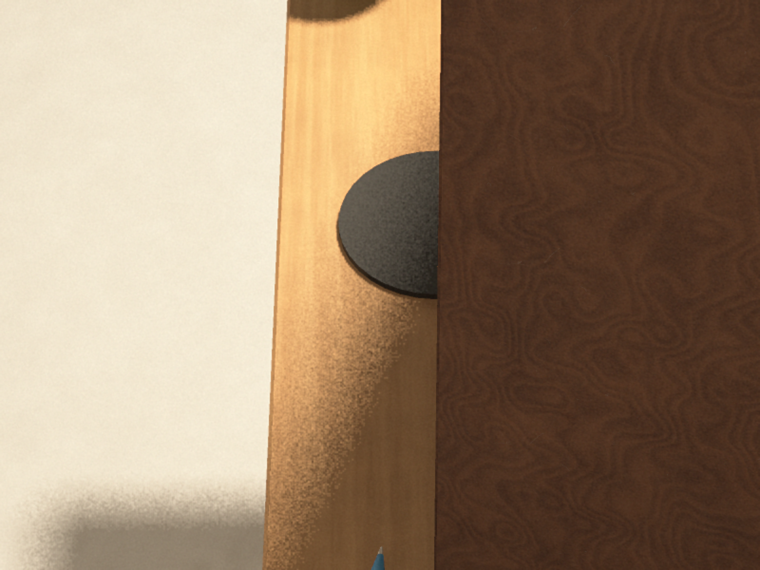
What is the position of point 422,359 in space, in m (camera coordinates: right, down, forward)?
(0.021, 0.036, 0.881)

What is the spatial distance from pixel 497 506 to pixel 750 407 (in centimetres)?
14.1

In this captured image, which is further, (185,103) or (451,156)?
(185,103)

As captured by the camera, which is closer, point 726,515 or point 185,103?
point 726,515

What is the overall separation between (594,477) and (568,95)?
0.196 meters

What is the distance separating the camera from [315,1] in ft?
3.461

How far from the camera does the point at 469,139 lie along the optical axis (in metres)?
0.581

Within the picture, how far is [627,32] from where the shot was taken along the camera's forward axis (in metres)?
0.525

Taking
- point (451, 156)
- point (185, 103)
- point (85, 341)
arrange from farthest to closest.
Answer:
1. point (185, 103)
2. point (85, 341)
3. point (451, 156)

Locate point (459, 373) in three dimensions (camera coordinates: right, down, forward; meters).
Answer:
(0.030, 0.033, 0.676)

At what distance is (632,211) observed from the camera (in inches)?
22.77

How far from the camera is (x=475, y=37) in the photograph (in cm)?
54.8

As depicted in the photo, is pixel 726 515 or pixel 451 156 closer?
pixel 451 156

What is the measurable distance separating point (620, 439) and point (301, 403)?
233 mm

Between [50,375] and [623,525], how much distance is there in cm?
106.8

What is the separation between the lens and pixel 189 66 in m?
1.973

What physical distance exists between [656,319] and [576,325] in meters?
0.031

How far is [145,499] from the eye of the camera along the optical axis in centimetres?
160.5

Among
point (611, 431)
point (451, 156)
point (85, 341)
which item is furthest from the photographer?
point (85, 341)

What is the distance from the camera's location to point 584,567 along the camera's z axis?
743 millimetres

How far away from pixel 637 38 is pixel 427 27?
1.713 feet

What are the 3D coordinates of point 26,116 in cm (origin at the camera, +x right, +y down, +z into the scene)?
(-37.8, -18.0, 192.6)

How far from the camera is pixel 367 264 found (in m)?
0.916
